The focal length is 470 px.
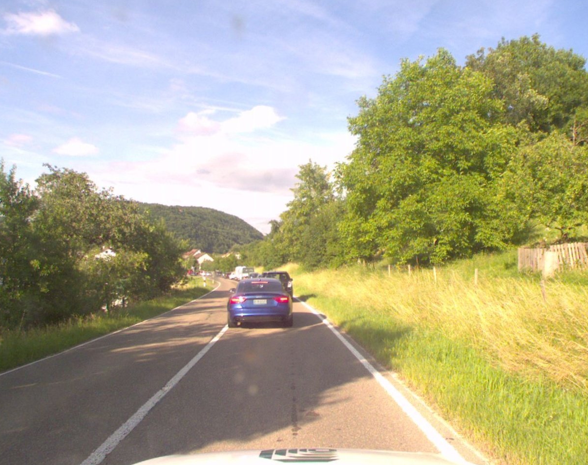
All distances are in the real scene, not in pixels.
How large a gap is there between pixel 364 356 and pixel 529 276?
10.7 meters

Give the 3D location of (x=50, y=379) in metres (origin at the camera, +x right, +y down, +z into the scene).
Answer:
(-3.58, 2.13, 6.79)

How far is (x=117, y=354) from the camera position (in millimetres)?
8882

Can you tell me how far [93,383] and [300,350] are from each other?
12.6ft

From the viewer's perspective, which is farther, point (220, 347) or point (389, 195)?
point (389, 195)

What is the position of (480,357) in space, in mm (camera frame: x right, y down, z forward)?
(2787, 1855, 6976)

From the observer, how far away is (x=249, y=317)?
1225 cm

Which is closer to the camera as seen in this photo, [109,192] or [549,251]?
[549,251]

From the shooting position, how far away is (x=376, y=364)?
768 cm

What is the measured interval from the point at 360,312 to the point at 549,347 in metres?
8.79

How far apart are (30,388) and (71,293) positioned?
8.76 meters

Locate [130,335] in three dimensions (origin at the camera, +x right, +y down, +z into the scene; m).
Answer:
(-4.18, 2.59, 11.89)

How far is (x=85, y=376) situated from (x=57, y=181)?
23.3m

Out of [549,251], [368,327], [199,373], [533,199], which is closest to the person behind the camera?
[199,373]

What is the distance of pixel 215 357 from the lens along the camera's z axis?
850 centimetres

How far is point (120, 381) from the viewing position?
264 inches

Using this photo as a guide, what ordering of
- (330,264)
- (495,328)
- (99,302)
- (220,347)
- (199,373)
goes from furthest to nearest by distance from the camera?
(330,264)
(99,302)
(220,347)
(495,328)
(199,373)

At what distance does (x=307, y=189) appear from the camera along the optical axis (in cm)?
6140

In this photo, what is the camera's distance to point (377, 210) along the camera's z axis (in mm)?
26642

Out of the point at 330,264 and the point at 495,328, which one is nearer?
the point at 495,328

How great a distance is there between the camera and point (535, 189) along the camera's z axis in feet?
60.5

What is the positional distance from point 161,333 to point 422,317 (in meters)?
6.71

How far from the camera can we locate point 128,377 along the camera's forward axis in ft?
22.6
